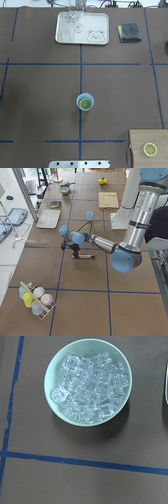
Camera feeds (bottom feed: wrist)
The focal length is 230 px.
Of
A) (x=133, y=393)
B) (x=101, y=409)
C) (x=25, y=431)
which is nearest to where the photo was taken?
(x=101, y=409)

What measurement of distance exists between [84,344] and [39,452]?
19.8 centimetres

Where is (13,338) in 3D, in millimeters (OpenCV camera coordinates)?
(-133, -154, 458)

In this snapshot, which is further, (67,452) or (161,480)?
(67,452)

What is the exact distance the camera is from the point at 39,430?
1.385 ft

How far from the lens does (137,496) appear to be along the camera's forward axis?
0.36m

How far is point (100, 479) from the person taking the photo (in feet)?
1.26

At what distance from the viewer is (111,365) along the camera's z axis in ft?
1.20

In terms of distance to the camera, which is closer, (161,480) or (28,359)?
(161,480)

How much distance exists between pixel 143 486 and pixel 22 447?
0.22m

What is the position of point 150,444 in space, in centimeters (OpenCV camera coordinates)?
(10.8, 4.0, 36.9)

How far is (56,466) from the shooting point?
1.331ft

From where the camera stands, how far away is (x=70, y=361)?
1.246ft

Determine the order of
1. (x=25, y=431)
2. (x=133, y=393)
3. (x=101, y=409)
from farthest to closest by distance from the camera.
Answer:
1. (x=25, y=431)
2. (x=133, y=393)
3. (x=101, y=409)

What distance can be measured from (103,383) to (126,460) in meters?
0.13

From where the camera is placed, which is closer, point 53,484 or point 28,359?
point 53,484

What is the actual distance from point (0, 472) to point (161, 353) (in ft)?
1.15

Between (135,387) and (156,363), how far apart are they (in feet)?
0.18

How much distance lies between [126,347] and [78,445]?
18.9 centimetres

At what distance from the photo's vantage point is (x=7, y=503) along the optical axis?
0.42m

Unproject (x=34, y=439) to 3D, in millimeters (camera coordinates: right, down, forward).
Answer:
(-86, 34, 422)

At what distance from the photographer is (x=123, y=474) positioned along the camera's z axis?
0.37 m

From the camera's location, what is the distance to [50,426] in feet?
1.37
